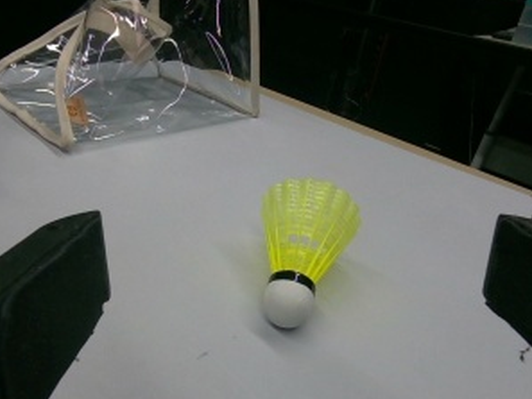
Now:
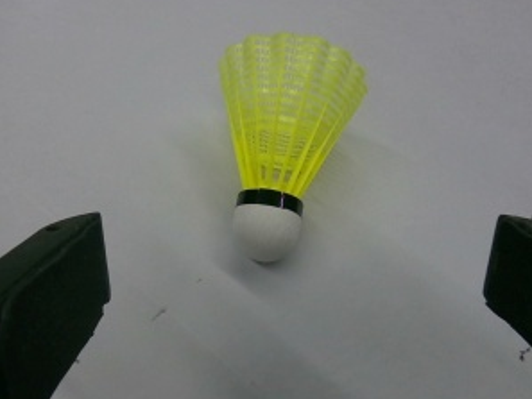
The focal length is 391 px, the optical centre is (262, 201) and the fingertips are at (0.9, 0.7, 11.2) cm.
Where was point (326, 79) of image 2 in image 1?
[334, 207]
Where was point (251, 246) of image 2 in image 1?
[277, 309]
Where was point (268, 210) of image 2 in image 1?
[292, 284]
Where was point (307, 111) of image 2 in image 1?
[321, 225]
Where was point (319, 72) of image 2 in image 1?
[329, 202]
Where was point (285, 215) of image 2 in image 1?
[304, 289]
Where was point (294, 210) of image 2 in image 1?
[310, 289]
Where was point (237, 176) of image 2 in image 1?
[268, 267]
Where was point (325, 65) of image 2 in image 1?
[333, 199]
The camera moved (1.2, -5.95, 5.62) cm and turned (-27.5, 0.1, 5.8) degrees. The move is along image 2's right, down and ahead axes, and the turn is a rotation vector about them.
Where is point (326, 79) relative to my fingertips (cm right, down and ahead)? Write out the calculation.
In image 1: (334, 207)
Lens distortion: small
Without the rotation = (334, 207) rotated by (27.5, -0.1, -5.8) degrees = (332, -3)
Disparity in y = -3 - 79 = -82 px
Pixels from centre = -3 - 201 = -204 px
Depth = (focal length * move down - pixels from centre * move ahead) / disparity = (391 * (-5.95) - (-204) * 5.62) / (-82) = (-2326.45 - (-1146.48)) / (-82) = -1179.97 / (-82) = 14.4 cm
Right of the camera = (x - centre x) * depth / focal length = (326 - 262) * 14.4 / 391 = 2.4 cm
Down from the camera = (y - centre y) * depth / focal length = (79 - 201) * 14.4 / 391 = -4.5 cm
Offset = (right, down, depth) - fingertips = (2.4, -4.5, 14.4) - (0.9, 0.7, 11.2) = (1.5, -5.2, 3.2) cm
Is that point where the fingertips would close? no
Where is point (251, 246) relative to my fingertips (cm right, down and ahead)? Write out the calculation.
In image 1: (277, 309)
Lens distortion: small
Without the rotation = (277, 309) rotated by (27.5, -0.1, -5.8) degrees = (277, 116)
Disparity in y = 116 - 246 = -130 px
Pixels from centre = 116 - 201 = -85 px
Depth = (focal length * move down - pixels from centre * move ahead) / disparity = (391 * (-5.95) - (-85) * 5.62) / (-130) = (-2326.45 - (-477.7)) / (-130) = -1848.75 / (-130) = 14.2 cm
Right of the camera = (x - centre x) * depth / focal length = (251 - 262) * 14.2 / 391 = -0.4 cm
Down from the camera = (y - centre y) * depth / focal length = (246 - 201) * 14.2 / 391 = 1.6 cm
Offset = (right, down, depth) - fingertips = (-0.4, 1.6, 14.2) - (0.9, 0.7, 11.2) = (-1.3, 0.9, 3.0) cm
Is that point where the fingertips would close? no
